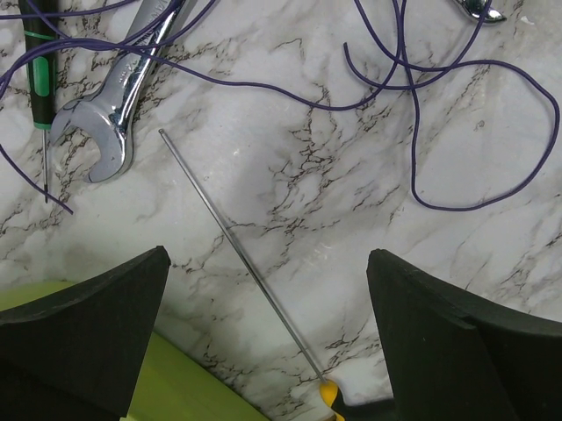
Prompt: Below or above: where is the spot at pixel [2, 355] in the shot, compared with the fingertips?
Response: below

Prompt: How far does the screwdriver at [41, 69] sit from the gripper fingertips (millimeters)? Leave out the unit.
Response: 163

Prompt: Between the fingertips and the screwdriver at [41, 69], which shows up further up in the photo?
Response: the screwdriver at [41, 69]

